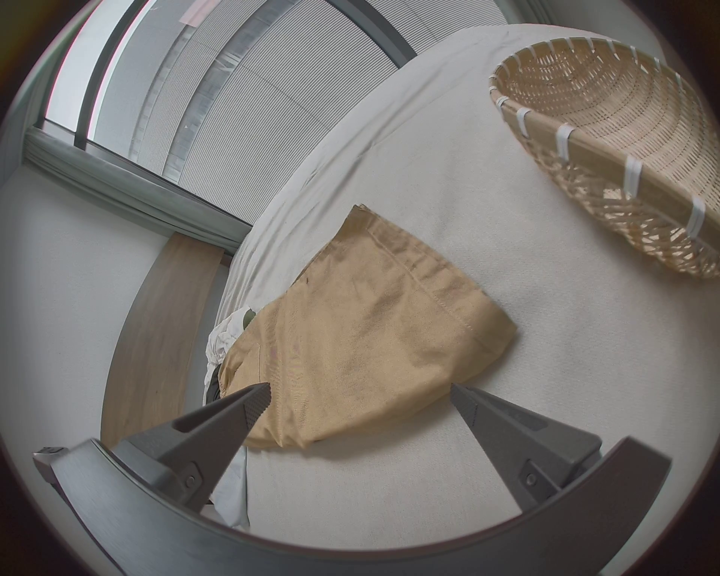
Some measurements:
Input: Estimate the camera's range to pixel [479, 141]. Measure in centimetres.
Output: That's 16.7 centimetres.
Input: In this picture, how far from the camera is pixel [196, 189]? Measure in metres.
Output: Roughly 0.920 metres from the viewpoint.
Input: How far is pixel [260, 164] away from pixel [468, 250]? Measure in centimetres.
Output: 124.1 centimetres
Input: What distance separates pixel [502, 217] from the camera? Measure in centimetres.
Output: Looks like 13.0 centimetres.
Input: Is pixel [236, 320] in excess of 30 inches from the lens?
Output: No.
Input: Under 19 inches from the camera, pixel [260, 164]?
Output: No.
